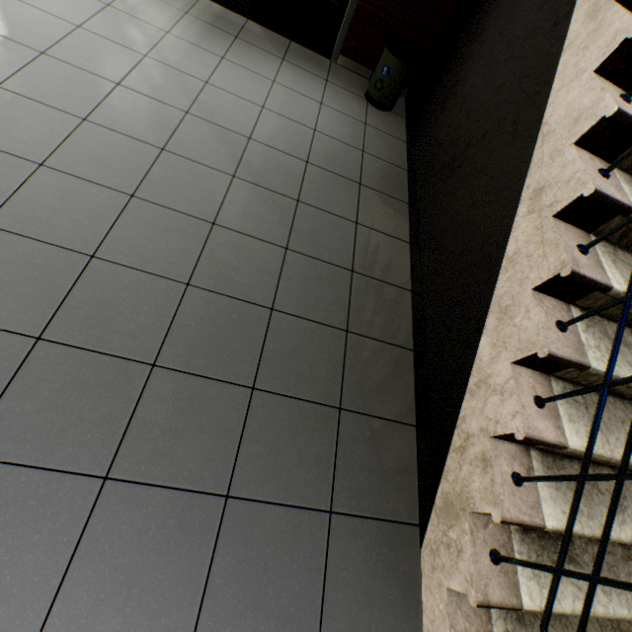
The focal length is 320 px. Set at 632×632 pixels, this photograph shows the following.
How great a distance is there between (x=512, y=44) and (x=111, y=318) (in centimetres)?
318

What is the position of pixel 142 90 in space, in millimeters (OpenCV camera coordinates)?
(-1329, -1731, 2424)

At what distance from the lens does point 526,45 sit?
82.1 inches

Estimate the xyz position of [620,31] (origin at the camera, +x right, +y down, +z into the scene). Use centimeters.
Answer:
(129, -121, 134)

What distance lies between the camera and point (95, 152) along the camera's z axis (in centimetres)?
202

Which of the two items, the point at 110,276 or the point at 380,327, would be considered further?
the point at 380,327

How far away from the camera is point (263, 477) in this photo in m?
1.50

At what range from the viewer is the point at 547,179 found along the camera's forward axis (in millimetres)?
1485

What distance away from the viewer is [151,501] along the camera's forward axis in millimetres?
1316

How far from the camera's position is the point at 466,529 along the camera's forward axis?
4.48 feet

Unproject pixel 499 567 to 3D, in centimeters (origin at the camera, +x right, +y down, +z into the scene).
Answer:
(77, 105, 132)

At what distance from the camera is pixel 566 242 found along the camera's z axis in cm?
134

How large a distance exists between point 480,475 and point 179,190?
7.72ft

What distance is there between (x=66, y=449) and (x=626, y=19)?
2946mm

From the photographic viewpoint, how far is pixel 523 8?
88.2 inches

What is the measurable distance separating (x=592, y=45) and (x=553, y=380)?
155 cm

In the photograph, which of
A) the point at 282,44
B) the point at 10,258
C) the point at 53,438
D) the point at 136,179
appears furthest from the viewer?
the point at 282,44

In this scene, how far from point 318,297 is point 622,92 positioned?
1.77 metres

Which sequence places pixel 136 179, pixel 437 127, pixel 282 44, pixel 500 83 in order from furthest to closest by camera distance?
1. pixel 282 44
2. pixel 437 127
3. pixel 500 83
4. pixel 136 179

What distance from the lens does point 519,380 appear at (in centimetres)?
137

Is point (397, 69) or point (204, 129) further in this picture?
point (397, 69)

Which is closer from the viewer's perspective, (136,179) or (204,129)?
(136,179)

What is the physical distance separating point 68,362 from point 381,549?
171cm
